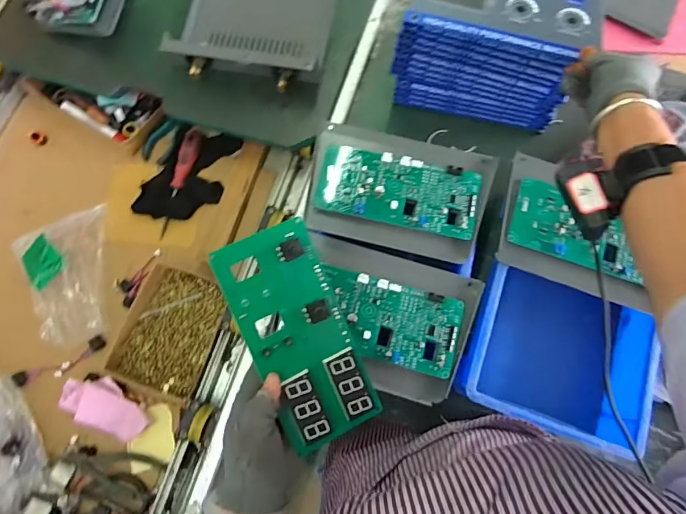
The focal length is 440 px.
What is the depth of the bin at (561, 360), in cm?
53.4
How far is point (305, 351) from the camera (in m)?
0.38
